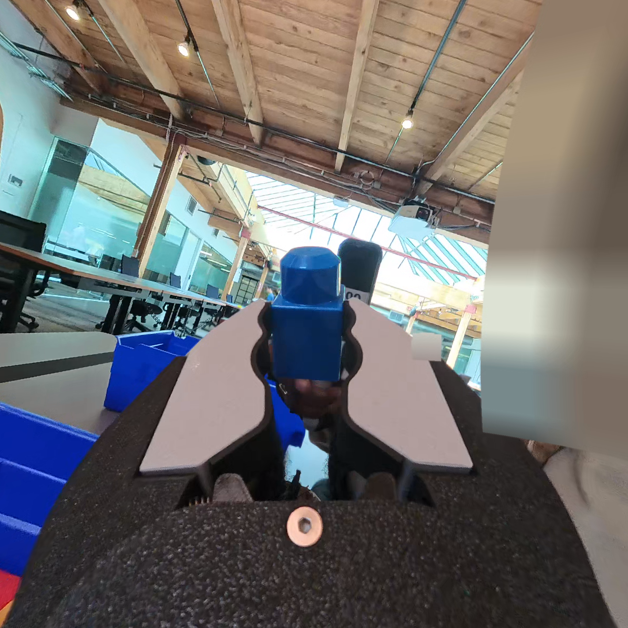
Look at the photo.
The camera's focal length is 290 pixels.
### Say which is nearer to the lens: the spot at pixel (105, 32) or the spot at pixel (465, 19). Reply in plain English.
Of the spot at pixel (105, 32) and the spot at pixel (465, 19), the shallower in depth is the spot at pixel (465, 19).

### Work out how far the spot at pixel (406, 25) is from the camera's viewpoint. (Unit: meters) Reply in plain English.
The camera sees the spot at pixel (406, 25) at a depth of 2.50 m.

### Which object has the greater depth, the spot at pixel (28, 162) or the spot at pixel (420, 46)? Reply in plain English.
Ranking the spot at pixel (28, 162) and the spot at pixel (420, 46) by depth, the farther comes out as the spot at pixel (28, 162).

